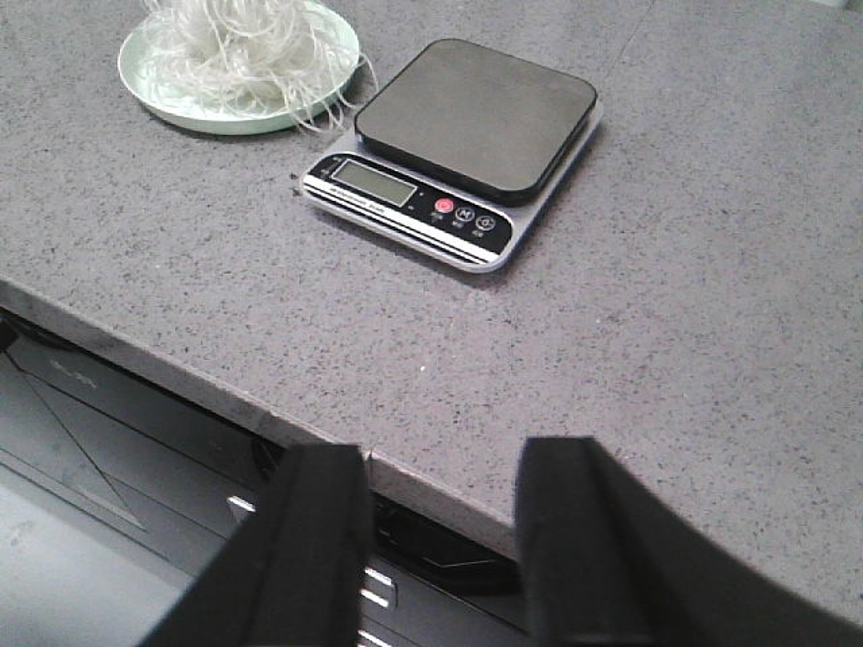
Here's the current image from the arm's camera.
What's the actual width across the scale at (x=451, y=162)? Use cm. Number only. 14
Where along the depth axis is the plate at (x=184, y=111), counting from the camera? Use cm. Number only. 49
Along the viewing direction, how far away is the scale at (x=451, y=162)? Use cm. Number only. 43
